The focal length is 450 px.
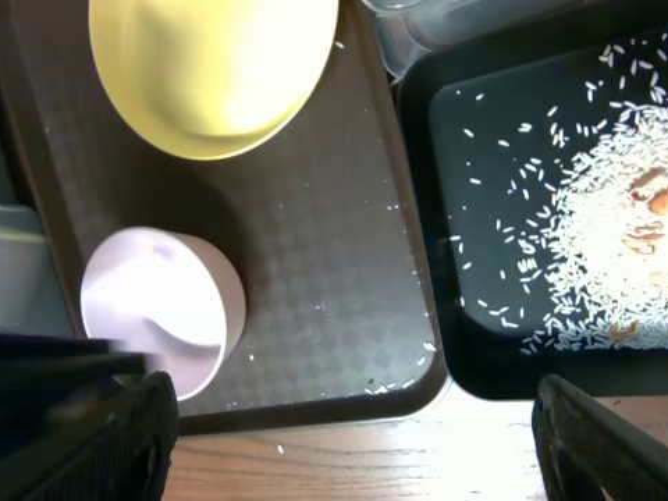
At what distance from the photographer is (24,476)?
0.204 ft

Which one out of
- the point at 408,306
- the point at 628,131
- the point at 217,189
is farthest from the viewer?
the point at 217,189

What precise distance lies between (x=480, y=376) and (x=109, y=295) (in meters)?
0.27

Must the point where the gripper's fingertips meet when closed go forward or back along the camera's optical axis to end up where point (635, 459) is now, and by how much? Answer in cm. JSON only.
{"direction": "back", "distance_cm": 3.0}

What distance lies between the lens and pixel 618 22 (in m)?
0.22

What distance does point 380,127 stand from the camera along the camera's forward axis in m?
0.28

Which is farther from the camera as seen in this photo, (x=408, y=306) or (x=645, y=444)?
(x=408, y=306)

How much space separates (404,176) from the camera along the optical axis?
27.5cm

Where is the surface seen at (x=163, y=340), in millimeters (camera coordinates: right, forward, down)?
(-132, 354, 70)

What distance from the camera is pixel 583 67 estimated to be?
0.763 feet

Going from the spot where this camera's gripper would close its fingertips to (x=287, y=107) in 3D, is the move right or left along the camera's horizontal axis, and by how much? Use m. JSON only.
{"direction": "left", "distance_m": 0.033}

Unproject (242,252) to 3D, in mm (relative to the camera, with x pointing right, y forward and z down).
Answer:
(-65, 326, 1)

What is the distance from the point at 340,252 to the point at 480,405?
13.3cm

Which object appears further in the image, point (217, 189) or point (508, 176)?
point (217, 189)

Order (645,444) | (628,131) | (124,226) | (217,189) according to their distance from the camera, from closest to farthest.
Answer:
(645,444) → (628,131) → (217,189) → (124,226)

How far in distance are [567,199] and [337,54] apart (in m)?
0.16

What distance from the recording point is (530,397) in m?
0.25

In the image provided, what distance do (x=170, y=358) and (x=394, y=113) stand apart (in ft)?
0.80

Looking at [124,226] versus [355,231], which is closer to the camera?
[355,231]

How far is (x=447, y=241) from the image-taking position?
0.895 ft

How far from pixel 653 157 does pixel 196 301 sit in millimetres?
305

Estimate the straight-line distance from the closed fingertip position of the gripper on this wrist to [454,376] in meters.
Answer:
0.19

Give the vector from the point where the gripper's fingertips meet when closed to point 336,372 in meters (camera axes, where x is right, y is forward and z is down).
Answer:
(-0.001, 0.220, 0.050)

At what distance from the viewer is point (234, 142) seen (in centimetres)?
30.9

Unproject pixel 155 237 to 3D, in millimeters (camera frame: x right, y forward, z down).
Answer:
(-125, 319, -9)

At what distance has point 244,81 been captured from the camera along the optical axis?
30.3 centimetres

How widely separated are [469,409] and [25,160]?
1.325 feet
